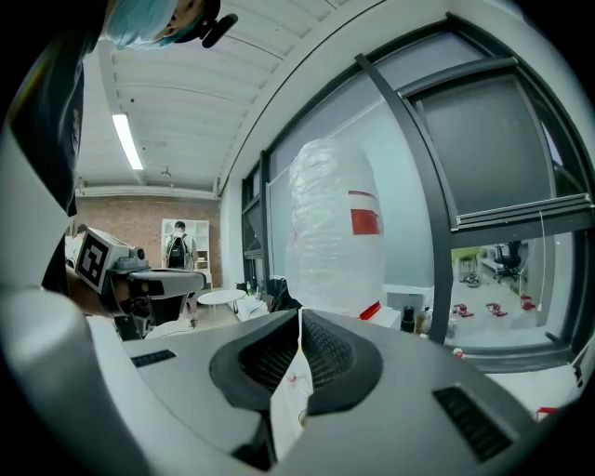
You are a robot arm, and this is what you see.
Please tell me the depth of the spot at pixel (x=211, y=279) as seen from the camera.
Somewhere near 123.2 inches.
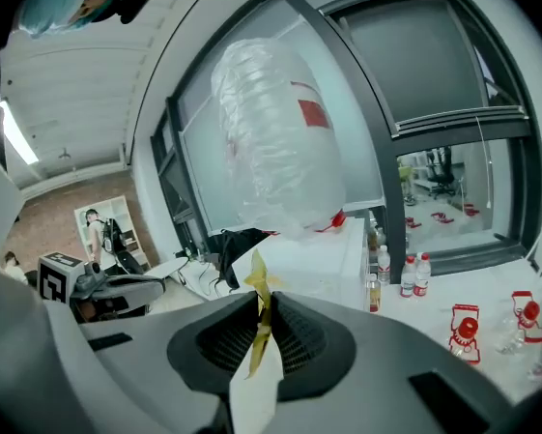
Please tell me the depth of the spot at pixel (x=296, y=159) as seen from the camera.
Somewhere near 9.4 inches.
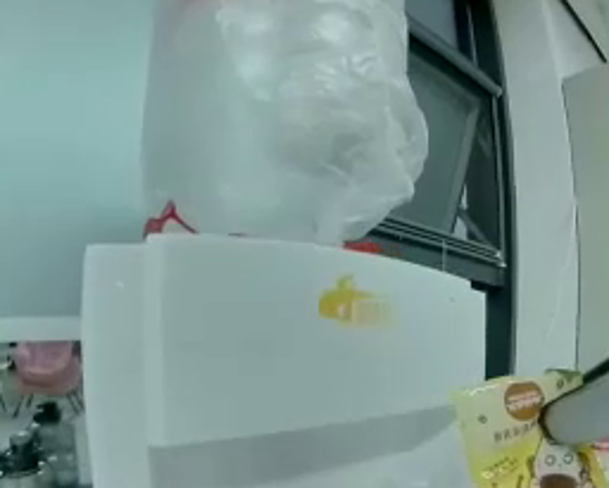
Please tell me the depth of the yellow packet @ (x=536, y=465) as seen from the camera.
Somewhere near 5.7 inches.
